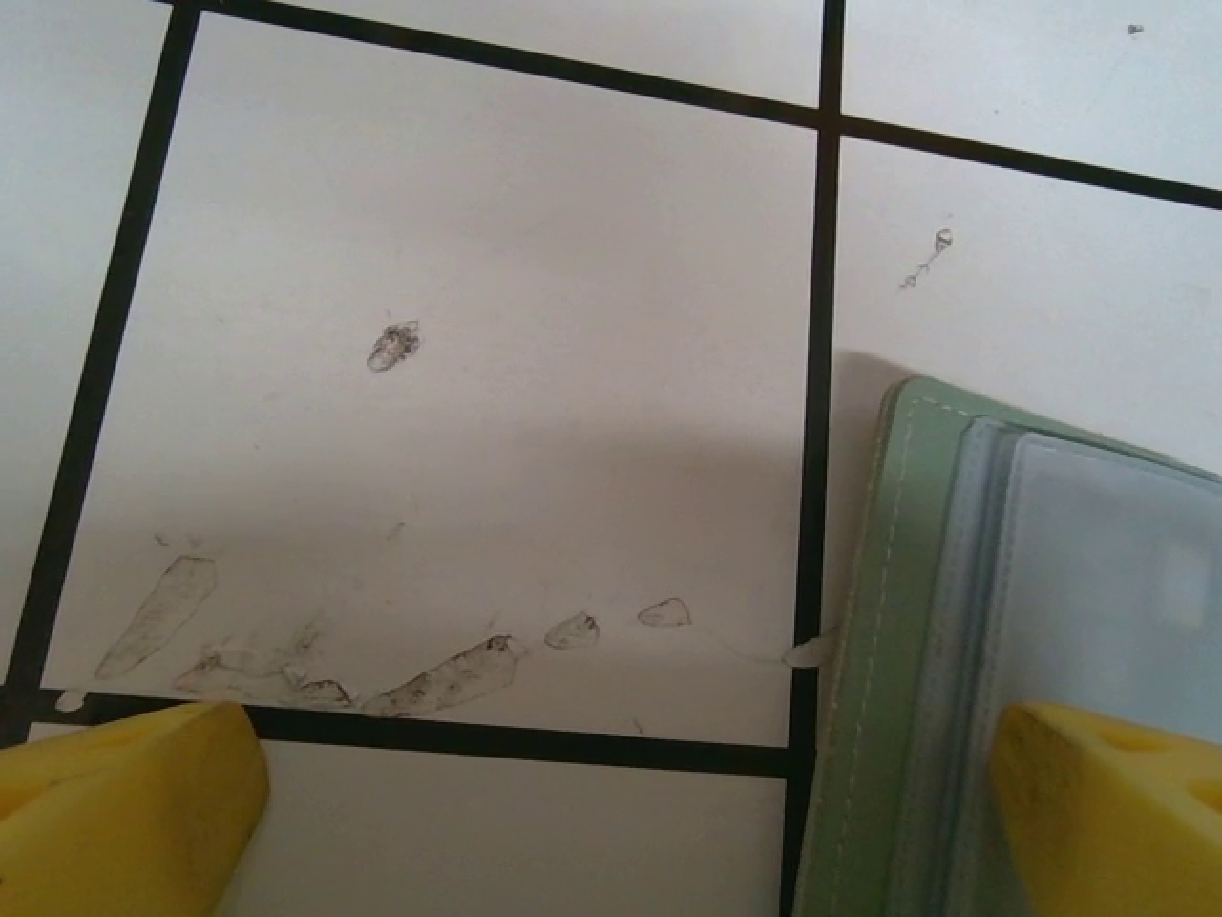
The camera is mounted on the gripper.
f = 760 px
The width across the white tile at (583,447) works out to 3.7 inches.
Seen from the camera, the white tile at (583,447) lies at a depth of 4.2 inches.
